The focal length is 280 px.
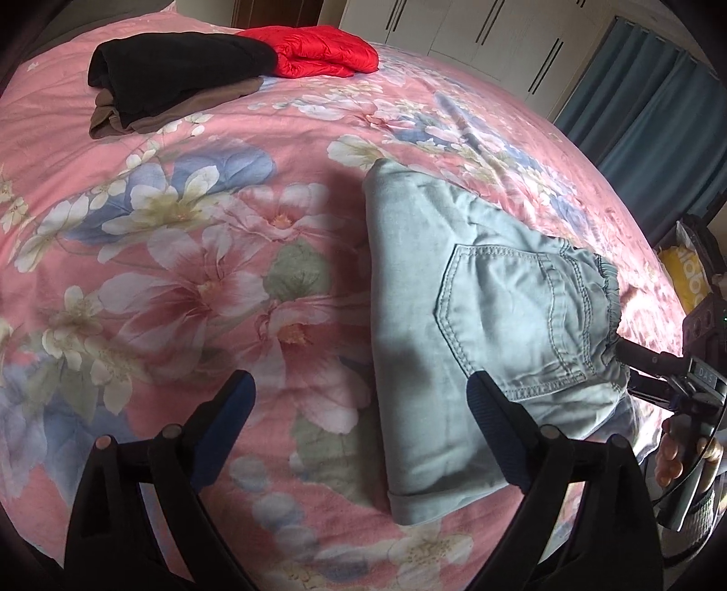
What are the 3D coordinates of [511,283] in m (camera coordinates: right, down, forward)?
(0.098, -0.009, 0.167)

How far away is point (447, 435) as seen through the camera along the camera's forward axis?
11.4cm

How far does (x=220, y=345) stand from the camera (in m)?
0.12

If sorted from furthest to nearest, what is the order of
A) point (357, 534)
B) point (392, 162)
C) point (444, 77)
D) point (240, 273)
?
point (444, 77) > point (392, 162) > point (240, 273) > point (357, 534)

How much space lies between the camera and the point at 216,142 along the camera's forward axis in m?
0.21

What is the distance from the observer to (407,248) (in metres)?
0.15

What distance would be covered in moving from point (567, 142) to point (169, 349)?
1.25 metres

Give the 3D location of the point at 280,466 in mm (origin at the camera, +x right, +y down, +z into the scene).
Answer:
(-38, 76, 104)

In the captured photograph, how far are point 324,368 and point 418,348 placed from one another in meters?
0.05

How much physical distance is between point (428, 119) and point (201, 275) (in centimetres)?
39.3

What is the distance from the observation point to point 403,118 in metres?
0.34

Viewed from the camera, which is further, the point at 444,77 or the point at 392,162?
the point at 444,77

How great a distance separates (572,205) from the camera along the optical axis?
388 mm

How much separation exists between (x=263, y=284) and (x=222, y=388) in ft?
0.24

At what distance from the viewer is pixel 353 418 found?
12.5 centimetres

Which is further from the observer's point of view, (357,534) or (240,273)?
(240,273)

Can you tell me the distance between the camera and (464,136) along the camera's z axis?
0.37 meters

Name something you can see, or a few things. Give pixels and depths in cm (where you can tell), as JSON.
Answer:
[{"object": "red jacket", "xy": [318, 50]}, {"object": "bed", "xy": [190, 191], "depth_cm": 17.8}, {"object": "pale blue pants", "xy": [459, 318], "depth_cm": 14.7}, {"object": "folded black garment", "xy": [181, 72]}]
